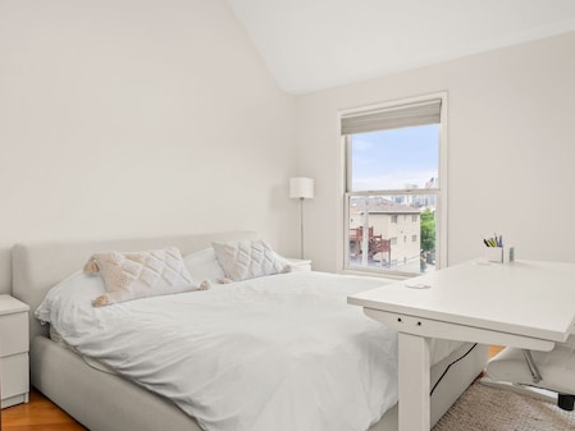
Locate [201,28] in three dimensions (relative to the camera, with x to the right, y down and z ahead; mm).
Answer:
(-784, -1714, 3857)

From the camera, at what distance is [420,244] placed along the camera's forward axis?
4056mm

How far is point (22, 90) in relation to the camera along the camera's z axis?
2.80 m

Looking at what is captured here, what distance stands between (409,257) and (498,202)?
39.4 inches

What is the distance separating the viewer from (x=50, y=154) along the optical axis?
9.62 feet

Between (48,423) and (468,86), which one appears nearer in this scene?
(48,423)

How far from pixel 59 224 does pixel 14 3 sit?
147cm

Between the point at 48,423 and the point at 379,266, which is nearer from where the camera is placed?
the point at 48,423

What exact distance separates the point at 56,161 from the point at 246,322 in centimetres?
198

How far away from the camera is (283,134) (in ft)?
15.5

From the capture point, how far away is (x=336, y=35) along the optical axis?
3.87 metres

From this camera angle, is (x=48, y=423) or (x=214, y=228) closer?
(x=48, y=423)

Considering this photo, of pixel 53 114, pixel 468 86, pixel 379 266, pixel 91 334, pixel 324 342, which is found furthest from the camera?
pixel 379 266

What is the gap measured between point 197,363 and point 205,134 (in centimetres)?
268

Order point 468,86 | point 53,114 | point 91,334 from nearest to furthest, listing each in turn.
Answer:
point 91,334 → point 53,114 → point 468,86

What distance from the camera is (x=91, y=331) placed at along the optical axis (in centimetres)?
216

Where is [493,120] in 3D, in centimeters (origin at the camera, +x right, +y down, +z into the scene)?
(175, -80, 351)

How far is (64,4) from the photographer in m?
2.99

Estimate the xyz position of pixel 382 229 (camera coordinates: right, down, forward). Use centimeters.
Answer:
(100, 15, 437)

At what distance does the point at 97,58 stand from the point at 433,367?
10.1ft

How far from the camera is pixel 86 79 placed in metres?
3.11

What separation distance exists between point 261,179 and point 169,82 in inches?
52.9

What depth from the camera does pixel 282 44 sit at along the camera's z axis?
4178 millimetres
